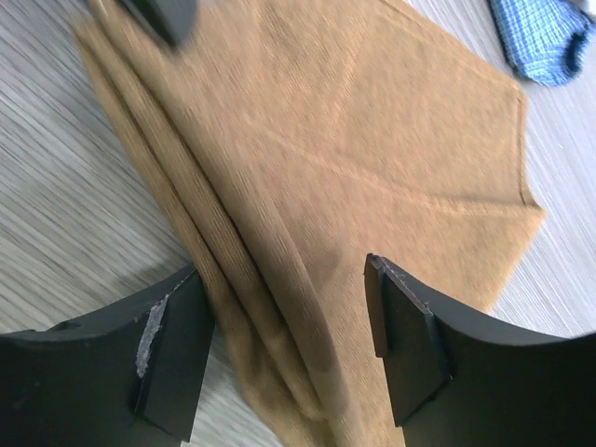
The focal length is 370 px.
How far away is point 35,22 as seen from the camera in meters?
0.124

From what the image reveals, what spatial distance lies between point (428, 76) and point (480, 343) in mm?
232

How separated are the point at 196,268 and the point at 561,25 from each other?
0.382 m

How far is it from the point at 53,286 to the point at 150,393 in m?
0.065

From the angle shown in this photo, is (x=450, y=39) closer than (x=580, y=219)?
Yes

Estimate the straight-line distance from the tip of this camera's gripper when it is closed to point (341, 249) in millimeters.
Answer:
43

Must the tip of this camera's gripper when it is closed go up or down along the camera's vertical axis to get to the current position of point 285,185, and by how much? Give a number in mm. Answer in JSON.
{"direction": "up", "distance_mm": 35}

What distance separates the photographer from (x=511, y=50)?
12.13 inches

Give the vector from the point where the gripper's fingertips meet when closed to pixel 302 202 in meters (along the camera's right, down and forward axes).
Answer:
(0.004, -0.028, 0.024)

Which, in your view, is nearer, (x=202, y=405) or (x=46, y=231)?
(x=46, y=231)

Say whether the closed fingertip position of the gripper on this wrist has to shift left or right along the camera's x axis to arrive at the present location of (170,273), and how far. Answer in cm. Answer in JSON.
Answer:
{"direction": "left", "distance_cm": 4.8}

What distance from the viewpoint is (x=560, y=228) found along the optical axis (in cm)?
35.5

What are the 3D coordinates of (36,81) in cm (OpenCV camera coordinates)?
(-9.0, -4.8, 12.3)

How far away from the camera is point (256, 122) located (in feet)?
0.542

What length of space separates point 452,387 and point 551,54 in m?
0.370

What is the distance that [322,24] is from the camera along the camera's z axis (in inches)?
7.78

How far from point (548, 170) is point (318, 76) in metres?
0.280

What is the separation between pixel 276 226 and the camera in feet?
0.416

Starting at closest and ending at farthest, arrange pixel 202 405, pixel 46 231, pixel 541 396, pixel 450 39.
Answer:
pixel 541 396
pixel 46 231
pixel 202 405
pixel 450 39

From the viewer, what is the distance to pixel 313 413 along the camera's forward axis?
0.506 feet

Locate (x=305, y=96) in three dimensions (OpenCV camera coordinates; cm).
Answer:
(0.3, -6.5, 18.7)

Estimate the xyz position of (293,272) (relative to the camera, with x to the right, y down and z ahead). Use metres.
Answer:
(-0.002, 0.018, 0.131)

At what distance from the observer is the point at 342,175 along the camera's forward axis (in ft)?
0.630

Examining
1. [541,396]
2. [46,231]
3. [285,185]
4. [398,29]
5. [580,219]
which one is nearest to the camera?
[541,396]

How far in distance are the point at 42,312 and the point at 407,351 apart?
11.6 cm

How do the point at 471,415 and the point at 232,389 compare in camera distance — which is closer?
the point at 471,415

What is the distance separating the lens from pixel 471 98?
27.9 centimetres
